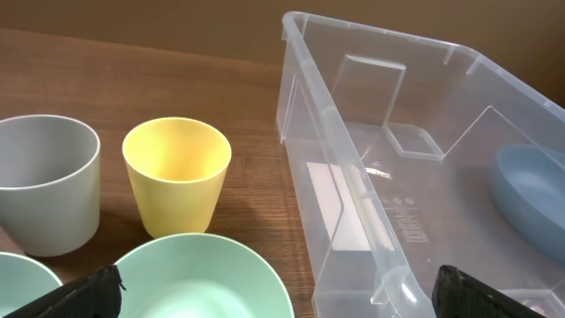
Q1. If you stretched a string from the surface at (238, 99) straight to the surface at (33, 297), how long would it be? Give it in centimetres. Format: JSON
A1. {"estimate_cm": 34.7}

Q2. Which one's nearer, the surface at (491, 47) or the surface at (33, 297)? Format: JSON
A2. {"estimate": "surface at (33, 297)"}

Q3. please estimate depth for the surface at (238, 99)
Give it in centimetres. Format: JSON
A3. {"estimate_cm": 48.3}

Q4. Length of the straight line joining the surface at (491, 47) and the surface at (206, 77)? Give it in centimetres. Format: JSON
A4. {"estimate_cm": 55.9}

Q5. dist the surface at (425, 186) to the surface at (447, 87)? Give it in centimetres. Format: JSON
A5. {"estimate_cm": 15.9}

Q6. Is the surface at (206, 77) nearer to the point the photo was taken from than the surface at (319, 279)? Format: JSON
A6. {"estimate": false}

